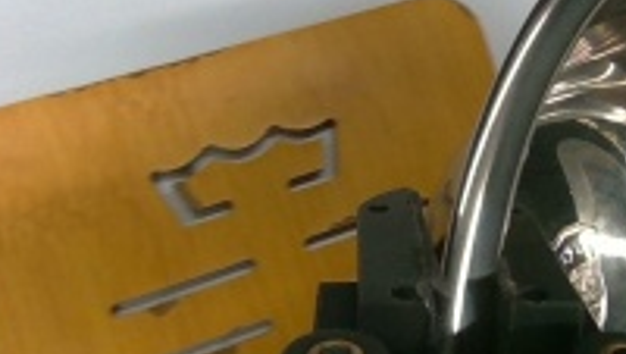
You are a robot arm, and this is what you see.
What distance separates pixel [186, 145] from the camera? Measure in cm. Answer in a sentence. The range from the camera to pixel [186, 145] is 17.0 cm.
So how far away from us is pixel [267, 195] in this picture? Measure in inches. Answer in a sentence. In camera coordinates, pixel [267, 195] has a depth of 6.7 in.
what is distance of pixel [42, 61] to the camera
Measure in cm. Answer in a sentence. Pixel [42, 61] appears at a camera distance of 17.2 cm.
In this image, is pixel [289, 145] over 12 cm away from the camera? Yes.
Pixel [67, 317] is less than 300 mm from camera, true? Yes.
